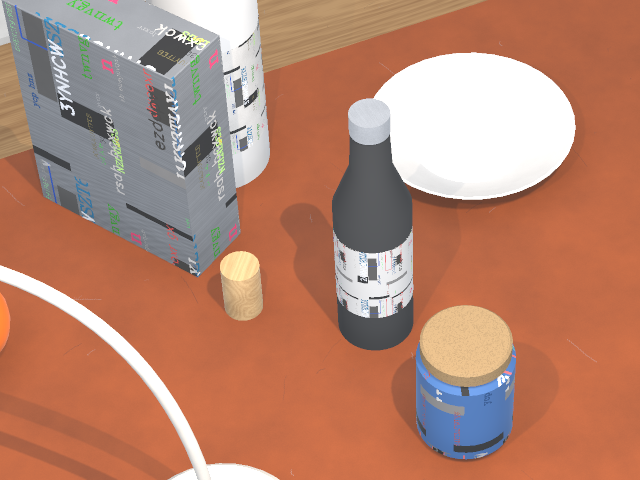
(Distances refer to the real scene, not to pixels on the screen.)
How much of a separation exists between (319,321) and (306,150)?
192 millimetres

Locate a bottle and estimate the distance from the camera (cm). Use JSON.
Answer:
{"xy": [373, 236], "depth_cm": 143.9}

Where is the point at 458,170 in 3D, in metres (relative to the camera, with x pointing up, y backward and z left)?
(0.059, -1.660, -0.118)

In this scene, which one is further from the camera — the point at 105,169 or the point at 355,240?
the point at 105,169

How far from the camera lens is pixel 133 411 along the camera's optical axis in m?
1.51

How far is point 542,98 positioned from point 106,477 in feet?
1.70

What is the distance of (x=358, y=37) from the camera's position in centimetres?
271.1

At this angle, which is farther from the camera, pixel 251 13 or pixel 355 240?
pixel 251 13

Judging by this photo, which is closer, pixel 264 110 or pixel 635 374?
pixel 635 374

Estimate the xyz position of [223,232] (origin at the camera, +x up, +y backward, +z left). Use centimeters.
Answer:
(0.6, -160.0, 7.9)

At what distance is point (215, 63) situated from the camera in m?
1.48

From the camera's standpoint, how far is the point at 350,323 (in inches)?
60.03

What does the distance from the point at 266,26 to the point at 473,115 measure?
106.9cm

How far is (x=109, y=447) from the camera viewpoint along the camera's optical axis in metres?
1.49

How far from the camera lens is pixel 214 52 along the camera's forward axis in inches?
57.76

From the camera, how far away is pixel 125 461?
147.6 cm

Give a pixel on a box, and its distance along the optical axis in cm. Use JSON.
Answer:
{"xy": [129, 122], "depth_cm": 150.4}

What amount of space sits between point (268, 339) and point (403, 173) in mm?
196

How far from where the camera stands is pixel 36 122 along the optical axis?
159.0 centimetres
